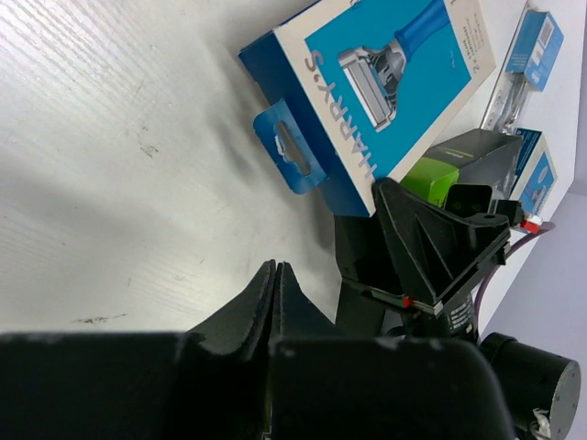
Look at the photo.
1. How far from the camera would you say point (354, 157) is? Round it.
19 centimetres
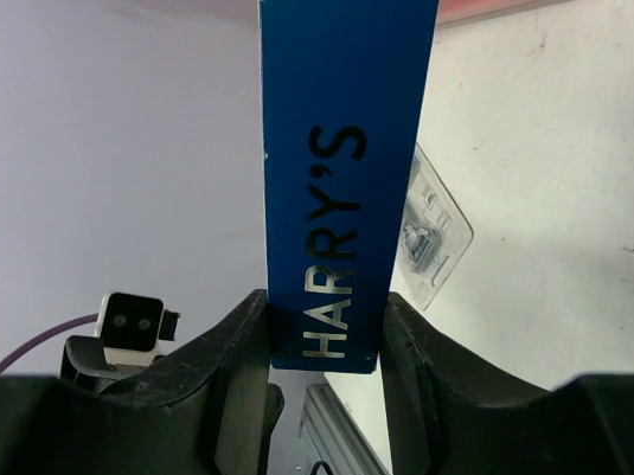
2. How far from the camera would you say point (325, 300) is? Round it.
13 centimetres
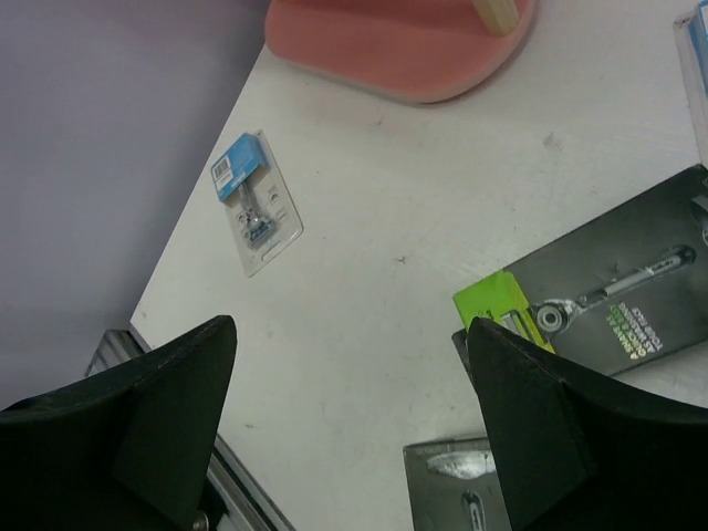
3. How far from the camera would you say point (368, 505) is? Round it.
39 centimetres
